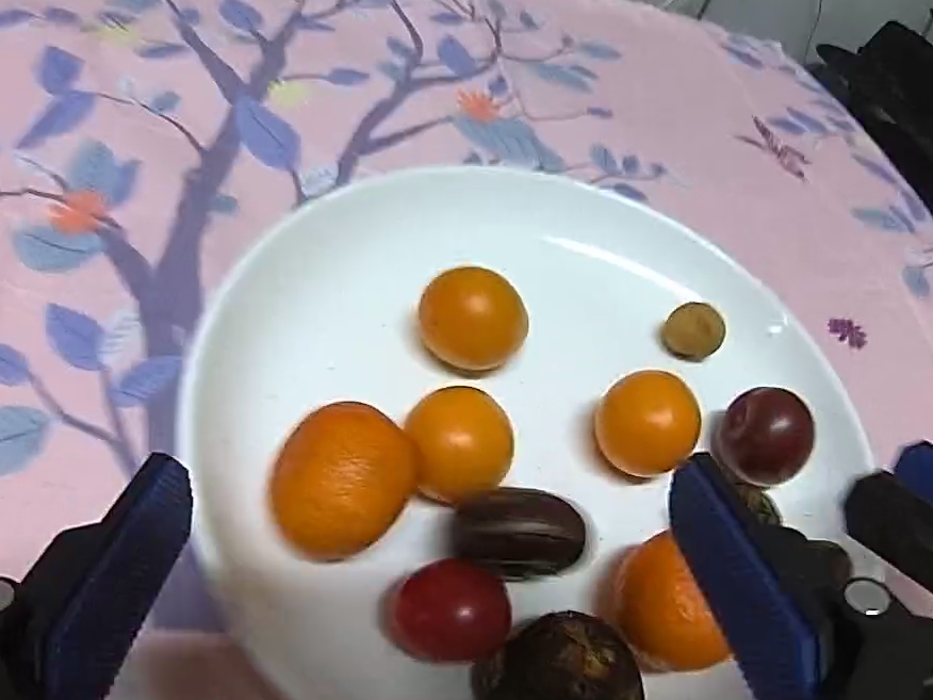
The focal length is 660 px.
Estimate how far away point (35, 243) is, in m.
0.236
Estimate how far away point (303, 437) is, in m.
0.168
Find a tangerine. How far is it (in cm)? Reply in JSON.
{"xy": [340, 488], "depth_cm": 16.0}
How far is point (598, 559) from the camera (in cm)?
20.0
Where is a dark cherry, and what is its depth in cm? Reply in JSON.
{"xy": [766, 435], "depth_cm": 21.0}
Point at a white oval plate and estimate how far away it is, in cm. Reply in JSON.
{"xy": [310, 320], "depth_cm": 23.2}
